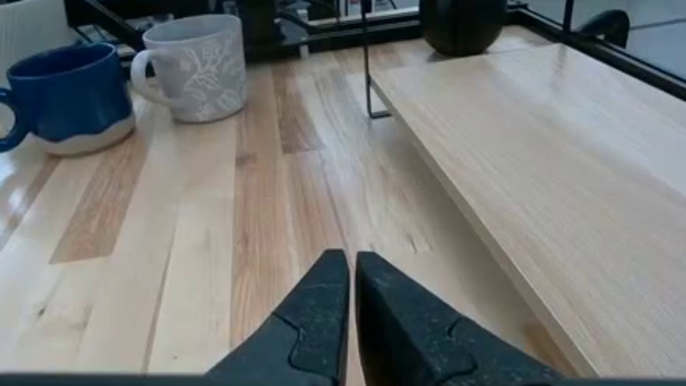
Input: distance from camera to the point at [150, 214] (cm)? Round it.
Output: 41 cm.
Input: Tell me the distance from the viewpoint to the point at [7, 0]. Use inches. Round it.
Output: 24 in.
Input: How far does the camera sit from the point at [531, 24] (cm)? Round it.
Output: 71 cm.
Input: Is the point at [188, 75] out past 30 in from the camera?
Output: Nope.
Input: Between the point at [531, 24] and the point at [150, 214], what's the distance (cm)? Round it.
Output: 57 cm.
